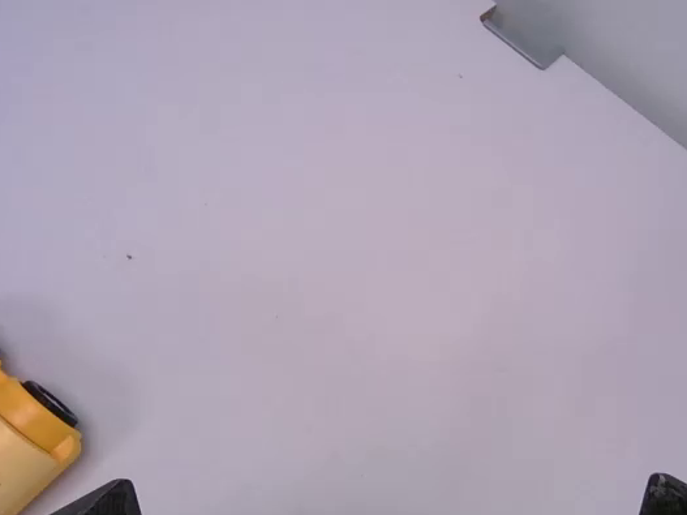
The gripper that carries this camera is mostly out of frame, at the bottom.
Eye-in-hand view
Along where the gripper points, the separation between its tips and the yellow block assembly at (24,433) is 8 centimetres.
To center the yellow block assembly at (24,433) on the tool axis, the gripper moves 14 centimetres left and 5 centimetres down.
